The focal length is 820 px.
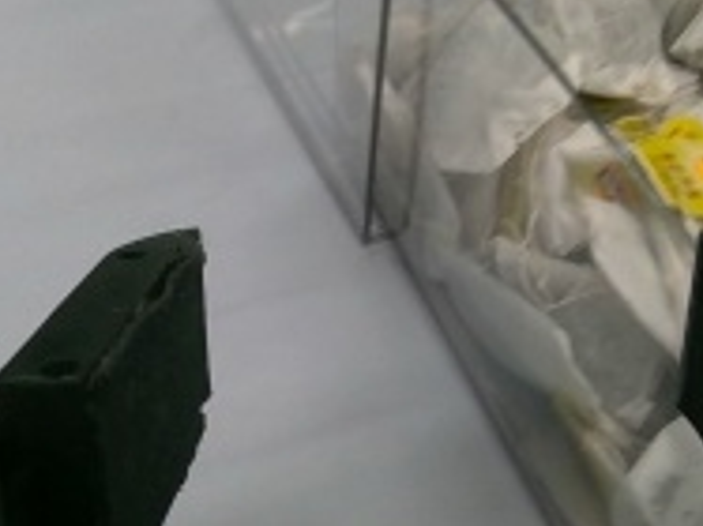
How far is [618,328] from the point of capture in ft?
0.532

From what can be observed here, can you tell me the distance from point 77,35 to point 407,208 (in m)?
0.154

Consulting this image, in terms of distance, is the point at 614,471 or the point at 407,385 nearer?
the point at 614,471

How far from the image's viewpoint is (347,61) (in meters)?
0.201

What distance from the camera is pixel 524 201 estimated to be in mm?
177

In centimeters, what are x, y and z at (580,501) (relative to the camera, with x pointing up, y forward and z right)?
(-5.1, 17.3, 4.9)

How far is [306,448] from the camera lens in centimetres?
20.0

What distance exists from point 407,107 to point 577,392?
0.255ft

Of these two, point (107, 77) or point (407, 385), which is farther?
point (107, 77)

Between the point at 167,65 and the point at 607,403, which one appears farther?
the point at 167,65

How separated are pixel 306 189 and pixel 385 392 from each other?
74mm

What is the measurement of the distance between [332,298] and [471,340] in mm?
44

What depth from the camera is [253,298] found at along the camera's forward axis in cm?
22.6

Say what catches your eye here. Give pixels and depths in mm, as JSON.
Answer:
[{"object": "tea bags", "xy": [701, 167], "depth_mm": 182}, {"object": "box wall", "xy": [325, 35], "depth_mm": 218}]

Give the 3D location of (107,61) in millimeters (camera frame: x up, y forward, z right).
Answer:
(70, 285, -85)

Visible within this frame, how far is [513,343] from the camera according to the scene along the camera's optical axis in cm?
17.7

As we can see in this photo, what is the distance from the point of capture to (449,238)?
200mm

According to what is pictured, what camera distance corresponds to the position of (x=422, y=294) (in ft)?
0.746
